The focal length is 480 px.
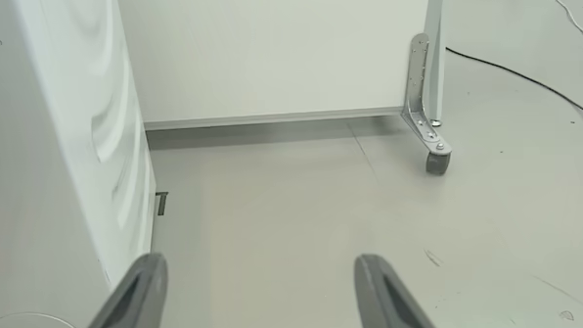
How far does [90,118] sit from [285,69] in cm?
57.1

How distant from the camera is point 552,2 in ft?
6.59

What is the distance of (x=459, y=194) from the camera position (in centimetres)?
92.4

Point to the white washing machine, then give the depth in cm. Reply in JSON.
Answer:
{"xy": [55, 117], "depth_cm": 37.3}

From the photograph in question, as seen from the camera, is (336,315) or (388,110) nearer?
(336,315)

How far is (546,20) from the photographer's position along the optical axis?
1.83 meters

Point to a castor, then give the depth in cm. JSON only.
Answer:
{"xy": [437, 164], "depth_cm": 96.6}

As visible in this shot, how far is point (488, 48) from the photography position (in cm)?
159.8

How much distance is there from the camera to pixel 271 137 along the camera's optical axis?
1.11 m

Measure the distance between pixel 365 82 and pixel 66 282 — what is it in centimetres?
74.1

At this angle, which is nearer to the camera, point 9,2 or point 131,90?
point 9,2

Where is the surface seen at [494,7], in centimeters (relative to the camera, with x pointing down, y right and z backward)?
(-58.3, 75.6, -198.6)

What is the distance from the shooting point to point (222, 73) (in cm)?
97.8

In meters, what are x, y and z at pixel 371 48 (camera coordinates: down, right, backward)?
(-0.221, 0.150, -0.992)

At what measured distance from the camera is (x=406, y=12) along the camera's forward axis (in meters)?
0.96

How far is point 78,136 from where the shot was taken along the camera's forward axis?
0.43m

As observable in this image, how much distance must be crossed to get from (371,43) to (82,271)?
72.3cm

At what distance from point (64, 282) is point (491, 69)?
1327 millimetres
